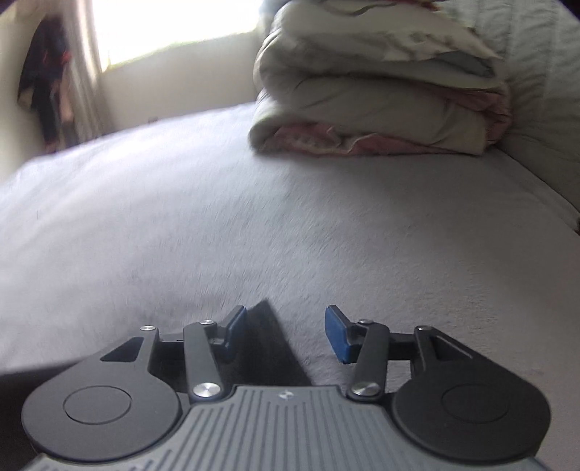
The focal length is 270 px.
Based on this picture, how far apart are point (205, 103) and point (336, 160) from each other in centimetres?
185.9

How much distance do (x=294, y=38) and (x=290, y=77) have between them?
2.79 inches

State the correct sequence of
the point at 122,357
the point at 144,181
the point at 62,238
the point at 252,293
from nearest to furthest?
1. the point at 122,357
2. the point at 252,293
3. the point at 62,238
4. the point at 144,181

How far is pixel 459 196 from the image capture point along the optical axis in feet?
0.98

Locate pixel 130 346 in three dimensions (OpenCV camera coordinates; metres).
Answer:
(-0.053, 0.034, 0.076)

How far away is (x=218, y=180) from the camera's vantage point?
0.39 m

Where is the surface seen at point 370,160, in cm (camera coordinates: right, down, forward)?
(13.4, -13.7, 40.0)

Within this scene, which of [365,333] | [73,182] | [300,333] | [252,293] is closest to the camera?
[365,333]

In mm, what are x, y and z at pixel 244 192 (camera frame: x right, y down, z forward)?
(-56, -70, 347)

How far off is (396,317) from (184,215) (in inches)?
10.40

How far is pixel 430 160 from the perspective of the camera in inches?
15.41

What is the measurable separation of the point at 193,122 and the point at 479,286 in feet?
2.97

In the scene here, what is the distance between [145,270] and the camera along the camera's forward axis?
9.51 inches

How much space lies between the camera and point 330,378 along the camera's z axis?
0.15 metres

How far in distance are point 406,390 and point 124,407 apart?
0.07 metres

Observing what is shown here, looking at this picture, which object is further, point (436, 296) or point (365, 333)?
point (436, 296)

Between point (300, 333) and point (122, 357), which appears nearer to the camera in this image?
point (122, 357)

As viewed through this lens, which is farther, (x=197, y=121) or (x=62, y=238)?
(x=197, y=121)

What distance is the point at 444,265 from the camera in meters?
0.21

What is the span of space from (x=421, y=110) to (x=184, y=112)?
1.98 m

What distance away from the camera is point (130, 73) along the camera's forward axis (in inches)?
61.43

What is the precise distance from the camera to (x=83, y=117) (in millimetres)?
1518

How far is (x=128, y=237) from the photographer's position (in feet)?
0.96
